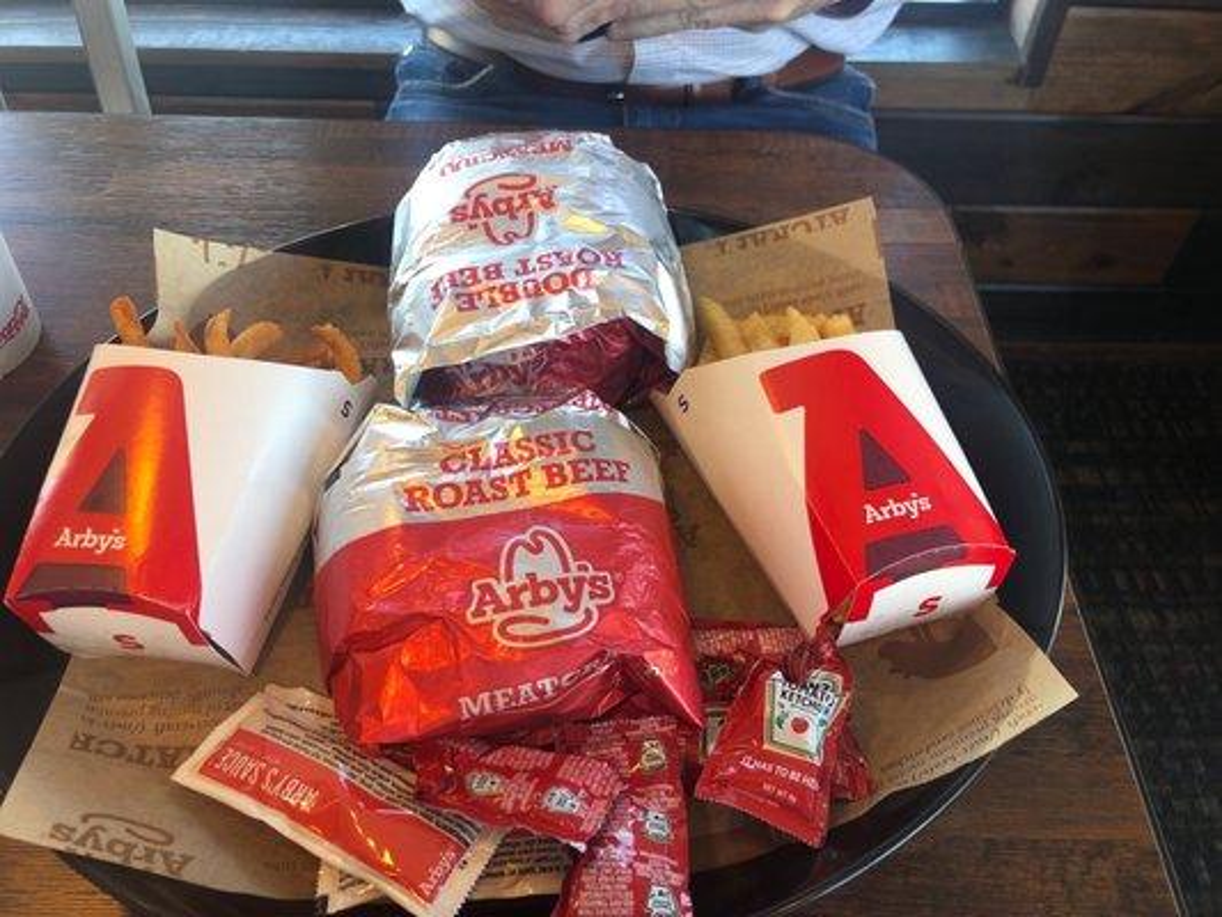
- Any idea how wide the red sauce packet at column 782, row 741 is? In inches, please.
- 1.5 in
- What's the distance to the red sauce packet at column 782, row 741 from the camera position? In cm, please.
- 55.7 cm
